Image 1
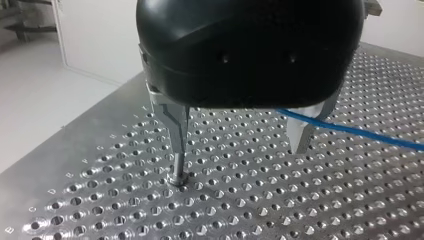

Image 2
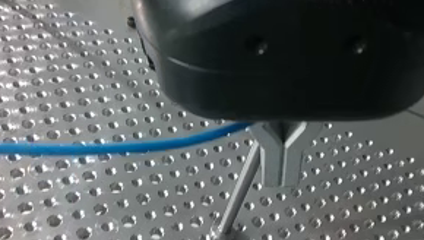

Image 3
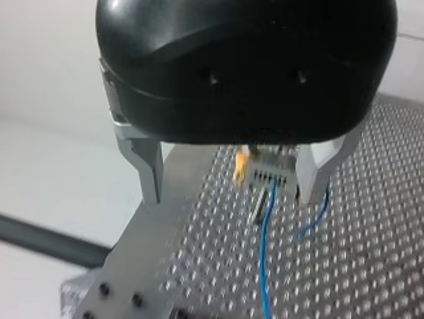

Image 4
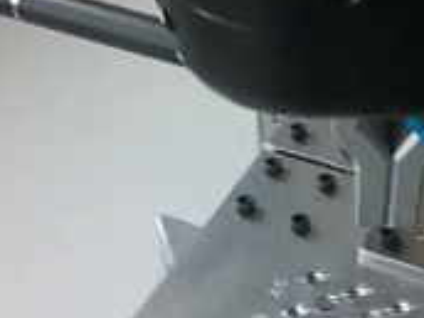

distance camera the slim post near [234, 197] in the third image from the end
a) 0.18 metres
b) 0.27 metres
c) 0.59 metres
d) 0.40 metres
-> b)
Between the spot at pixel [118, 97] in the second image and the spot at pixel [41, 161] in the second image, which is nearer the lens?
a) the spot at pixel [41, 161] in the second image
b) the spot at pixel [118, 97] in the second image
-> a)
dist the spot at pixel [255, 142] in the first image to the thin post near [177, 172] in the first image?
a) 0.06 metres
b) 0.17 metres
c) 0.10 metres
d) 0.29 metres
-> c)
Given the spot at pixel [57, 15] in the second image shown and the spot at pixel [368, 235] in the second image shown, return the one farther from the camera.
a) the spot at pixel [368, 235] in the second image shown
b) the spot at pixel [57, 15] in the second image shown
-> b)
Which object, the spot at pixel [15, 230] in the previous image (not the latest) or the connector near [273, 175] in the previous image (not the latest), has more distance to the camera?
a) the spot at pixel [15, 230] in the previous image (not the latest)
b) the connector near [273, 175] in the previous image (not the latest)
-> a)
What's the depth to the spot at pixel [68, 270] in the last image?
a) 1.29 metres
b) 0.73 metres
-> a)
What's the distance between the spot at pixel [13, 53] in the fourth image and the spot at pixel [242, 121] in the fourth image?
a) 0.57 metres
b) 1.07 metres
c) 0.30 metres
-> a)
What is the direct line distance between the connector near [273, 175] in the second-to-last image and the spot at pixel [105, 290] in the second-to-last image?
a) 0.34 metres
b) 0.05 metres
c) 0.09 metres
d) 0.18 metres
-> d)
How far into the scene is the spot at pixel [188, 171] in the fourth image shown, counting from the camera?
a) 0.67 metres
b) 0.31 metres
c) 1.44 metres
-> c)
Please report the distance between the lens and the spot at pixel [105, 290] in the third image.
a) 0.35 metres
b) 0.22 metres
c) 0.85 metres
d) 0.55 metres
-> a)
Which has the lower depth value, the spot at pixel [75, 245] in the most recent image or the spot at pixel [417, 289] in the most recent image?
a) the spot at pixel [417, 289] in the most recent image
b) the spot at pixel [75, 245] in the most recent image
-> a)
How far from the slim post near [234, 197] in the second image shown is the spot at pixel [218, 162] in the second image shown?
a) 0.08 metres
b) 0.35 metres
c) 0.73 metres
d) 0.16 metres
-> a)
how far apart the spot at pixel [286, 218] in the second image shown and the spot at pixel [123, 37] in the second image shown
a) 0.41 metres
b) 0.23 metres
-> b)
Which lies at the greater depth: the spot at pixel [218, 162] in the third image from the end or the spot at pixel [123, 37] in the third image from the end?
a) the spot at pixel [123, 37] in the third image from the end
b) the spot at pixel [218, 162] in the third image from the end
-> a)
